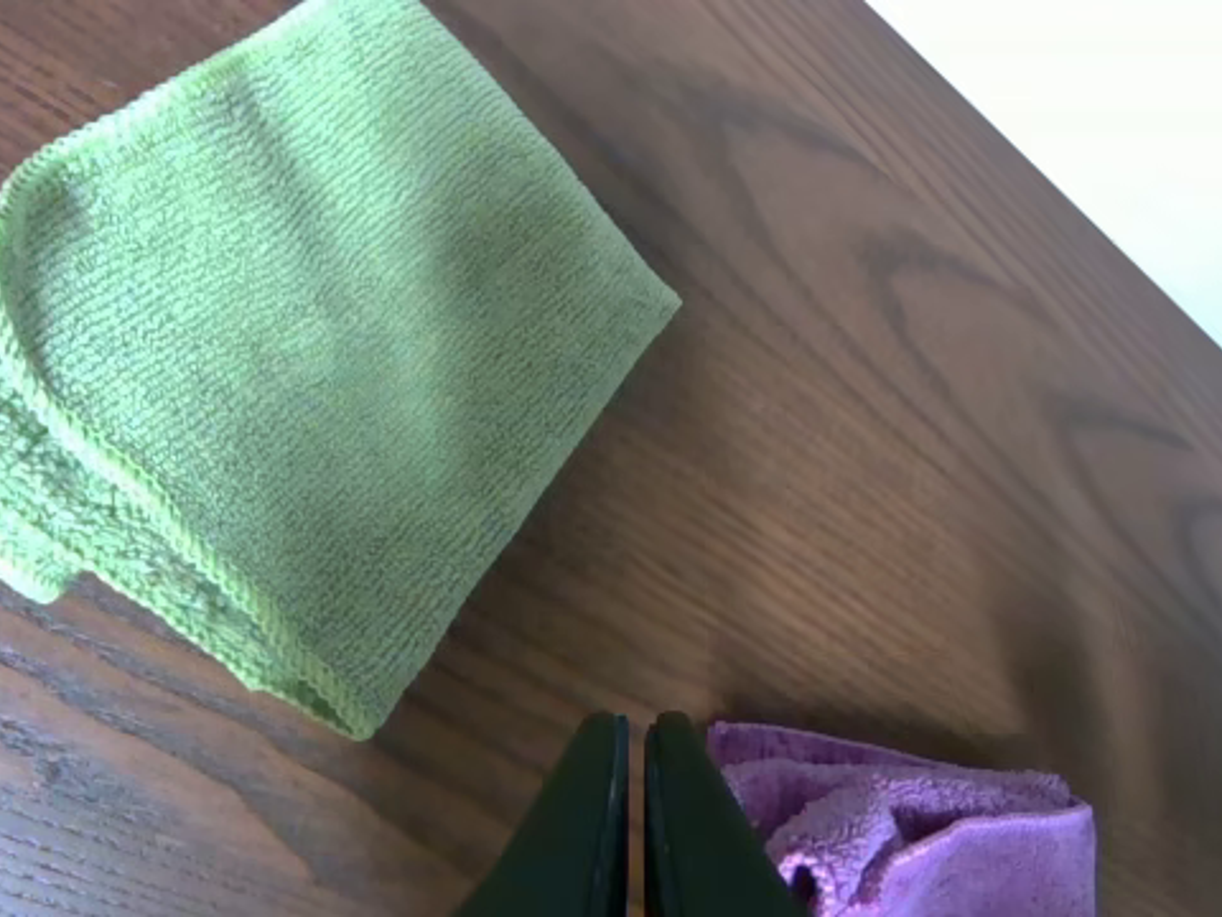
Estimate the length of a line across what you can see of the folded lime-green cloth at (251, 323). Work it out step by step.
Physical size ~ 11.4 cm
Edges: (28, 158), (521, 523)
Apparent size = sqrt((521 - 28)**2 + (523 - 158)**2) = 613 px
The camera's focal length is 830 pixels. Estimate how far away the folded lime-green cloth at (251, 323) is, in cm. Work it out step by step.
Depth = focal length * physical size / apparent size = 830 * 11.4 / 613 = 15.4 cm
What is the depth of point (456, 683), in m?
0.21
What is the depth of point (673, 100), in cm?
27.4
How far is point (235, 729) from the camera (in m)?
0.19
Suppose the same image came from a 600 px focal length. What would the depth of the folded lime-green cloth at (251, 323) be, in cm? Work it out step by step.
Depth = focal length * physical size / apparent size = 600 * 11.4 / 613 = 11.2 cm
